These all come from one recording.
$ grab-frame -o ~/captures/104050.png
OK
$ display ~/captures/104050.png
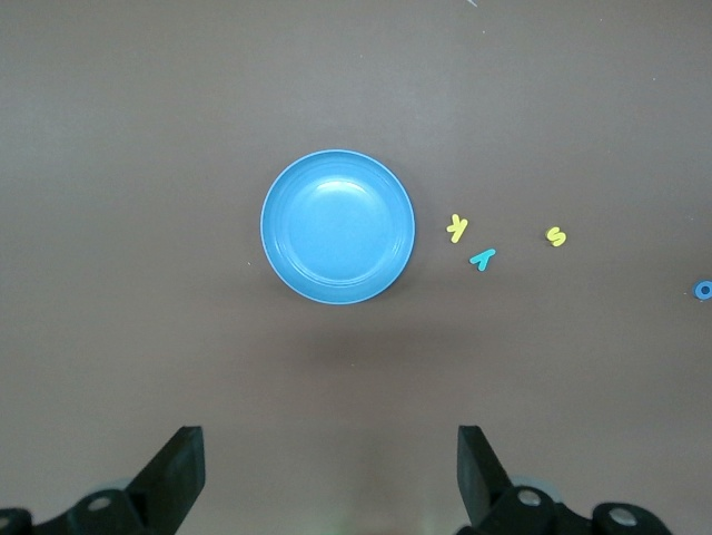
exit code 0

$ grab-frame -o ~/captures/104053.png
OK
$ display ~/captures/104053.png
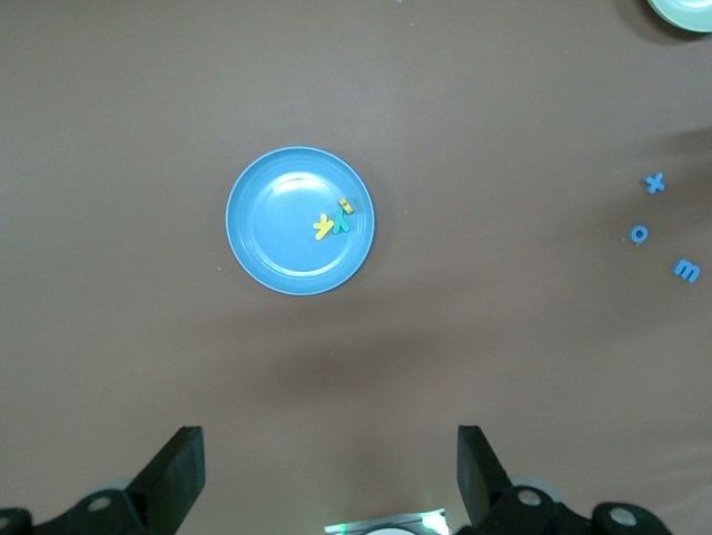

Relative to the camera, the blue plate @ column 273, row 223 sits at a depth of 59.4 cm.
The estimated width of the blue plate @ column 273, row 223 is 20.1 cm.
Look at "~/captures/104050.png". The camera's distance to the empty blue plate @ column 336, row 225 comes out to 56.9 cm.
